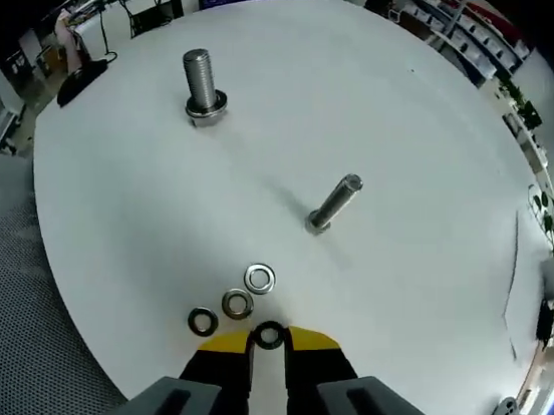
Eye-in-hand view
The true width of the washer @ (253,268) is 19 mm.
